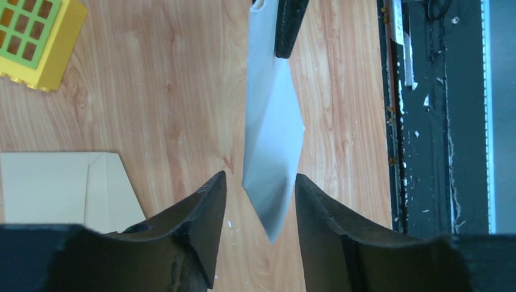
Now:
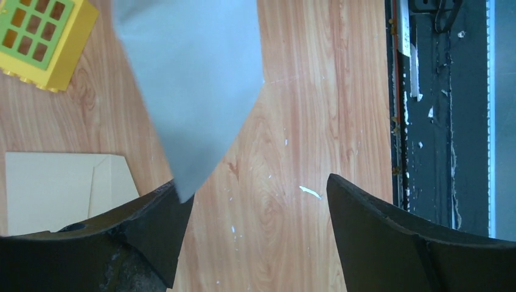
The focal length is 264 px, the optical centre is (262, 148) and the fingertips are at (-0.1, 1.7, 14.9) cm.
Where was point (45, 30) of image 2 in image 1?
[34, 29]
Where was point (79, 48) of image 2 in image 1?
[69, 46]
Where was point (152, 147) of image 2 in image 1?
[146, 144]
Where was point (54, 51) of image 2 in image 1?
[43, 50]
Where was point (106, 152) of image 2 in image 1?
[100, 150]
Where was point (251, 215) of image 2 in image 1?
[247, 209]
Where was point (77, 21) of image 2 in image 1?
[65, 19]
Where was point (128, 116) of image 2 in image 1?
[121, 114]
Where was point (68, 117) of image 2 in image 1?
[61, 115]
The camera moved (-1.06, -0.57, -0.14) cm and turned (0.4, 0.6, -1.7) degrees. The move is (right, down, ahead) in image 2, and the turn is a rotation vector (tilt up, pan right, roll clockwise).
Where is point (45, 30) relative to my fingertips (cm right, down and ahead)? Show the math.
Match in image 1: (34, 29)
Lens distortion: small, but there's too little parallax to triangulate reliably
Depth by eye ≈ 25.3 cm
Right of the camera ≈ -21.1 cm
Down from the camera ≈ -11.5 cm
Offset = (right, down, depth) - fingertips = (-21.1, -11.5, 25.3) - (-0.1, 1.7, 14.9) = (-21.0, -13.2, 10.4) cm
Between the fingers? no
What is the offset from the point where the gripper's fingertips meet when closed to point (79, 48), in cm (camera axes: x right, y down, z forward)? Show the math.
Match in image 1: (69, 46)
Lens distortion: small
Corrected for the turn = (69, 46) rotated by (-0.4, -0.6, 1.7) degrees = (68, 42)
Shift in x = 68 - 79 = -11 px
Pixels from centre = 68 - 262 = -194 px
Depth = (focal length * move right - pixels from centre * move ahead) / shift = (264 * (-1.06) - (-194) * (-0.14)) / (-11) = (-279.84 - 27.16) / (-11) = -307 / (-11) = 27.9 cm
Right of the camera ≈ -19.7 cm
Down from the camera ≈ -10.8 cm
Offset = (right, down, depth) - fingertips = (-19.7, -10.8, 27.9) - (-0.1, 1.7, 14.9) = (-19.6, -12.5, 13.0) cm
Between the fingers? no
